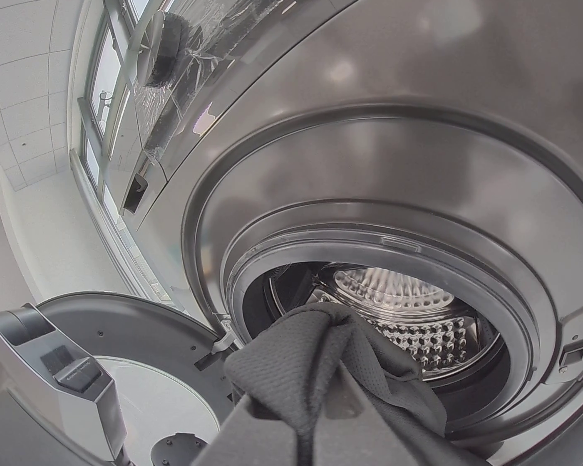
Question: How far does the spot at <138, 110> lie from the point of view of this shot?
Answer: Approximately 16.6 cm.

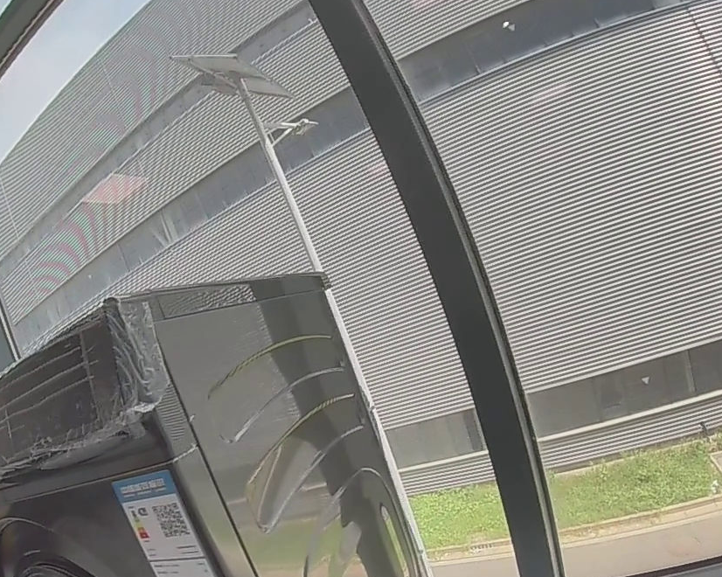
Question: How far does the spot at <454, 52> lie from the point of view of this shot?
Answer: Approximately 83.2 cm.

